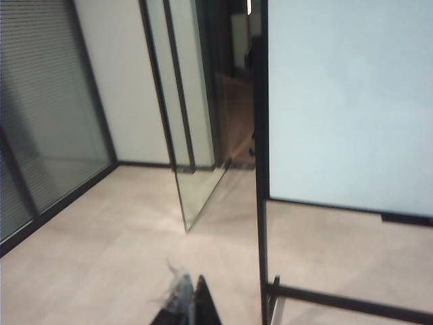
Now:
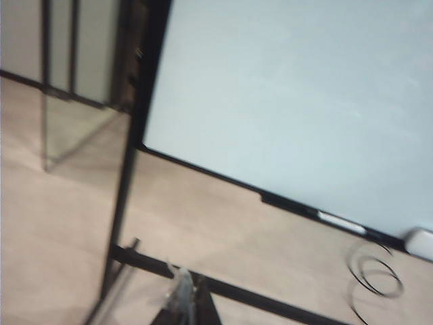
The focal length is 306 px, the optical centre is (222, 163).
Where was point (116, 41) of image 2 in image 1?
[213, 114]
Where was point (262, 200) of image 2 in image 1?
[383, 220]
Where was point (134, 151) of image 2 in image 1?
[264, 202]
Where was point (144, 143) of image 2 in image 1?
[270, 193]
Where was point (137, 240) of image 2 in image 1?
[276, 278]
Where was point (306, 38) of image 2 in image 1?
[382, 84]
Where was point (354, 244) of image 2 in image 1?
out of view
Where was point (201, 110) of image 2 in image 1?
[310, 158]
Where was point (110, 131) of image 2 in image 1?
[225, 188]
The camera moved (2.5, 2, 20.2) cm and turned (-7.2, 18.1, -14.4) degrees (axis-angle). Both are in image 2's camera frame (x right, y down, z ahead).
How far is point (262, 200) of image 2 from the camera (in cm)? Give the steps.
In image 1: (383, 220)
Lens distortion: small
With the camera's turn undone = (383, 220) rotated by (7.2, -18.1, 14.4) degrees = (261, 200)
Parallax in x = 261 - 262 = -1 px, too small to triangulate
Estimated depth ≈ 69.3 cm
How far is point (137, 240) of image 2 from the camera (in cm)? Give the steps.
In image 1: (276, 278)
Lens distortion: small
With the camera's turn undone = (276, 278) rotated by (7.2, -18.1, 14.4) degrees = (154, 234)
Parallax in x = 154 - 137 = 17 px
Pixels from centre = 154 - 222 = -68 px
Depth = (focal length × move right - pixels from centre × move ahead) / parallax = (306 × 2.5 - (-68) × 20.2) / 17 = (765 - (-1373.6)) / 17 = 2138.6 / 17 = 125.8 cm
